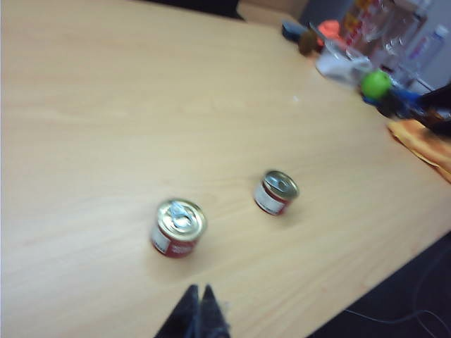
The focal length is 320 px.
Q: lateral offset of the can at [180, 225] from the end effector's fingertips.
1. 1.8 inches left
2. 1.8 inches right
Answer: 1
Going 3.1 inches along the direction the fingers point: short of the can at [180, 225] still?
1. No
2. Yes
Answer: 2
